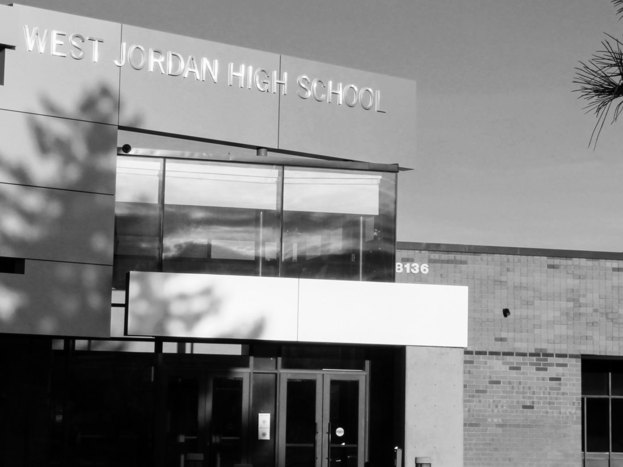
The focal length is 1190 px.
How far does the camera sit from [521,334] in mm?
25701

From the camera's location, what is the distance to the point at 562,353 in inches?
1021

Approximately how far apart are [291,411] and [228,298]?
291 centimetres

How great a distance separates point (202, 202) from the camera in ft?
72.3

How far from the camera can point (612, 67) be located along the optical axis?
240 inches

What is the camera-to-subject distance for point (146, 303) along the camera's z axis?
69.9ft

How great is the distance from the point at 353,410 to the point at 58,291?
6.40 metres

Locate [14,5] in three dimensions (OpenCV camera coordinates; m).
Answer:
(-5.16, -3.95, 20.54)

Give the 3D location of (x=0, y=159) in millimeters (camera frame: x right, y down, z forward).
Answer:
(-5342, -1278, 20444)

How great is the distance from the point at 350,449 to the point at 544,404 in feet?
15.5

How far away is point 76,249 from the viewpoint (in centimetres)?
2130

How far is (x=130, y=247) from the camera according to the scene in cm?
2196

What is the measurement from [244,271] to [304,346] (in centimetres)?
213

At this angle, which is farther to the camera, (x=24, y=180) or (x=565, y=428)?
(x=565, y=428)

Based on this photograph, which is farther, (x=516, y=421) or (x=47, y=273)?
(x=516, y=421)

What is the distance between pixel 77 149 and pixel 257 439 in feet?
21.3

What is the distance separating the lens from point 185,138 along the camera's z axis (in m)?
22.5

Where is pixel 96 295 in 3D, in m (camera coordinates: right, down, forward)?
(-3.84, 1.11, 21.42)

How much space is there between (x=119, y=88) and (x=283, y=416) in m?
7.00

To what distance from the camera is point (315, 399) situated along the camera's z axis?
2335cm

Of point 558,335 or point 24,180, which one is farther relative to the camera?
point 558,335
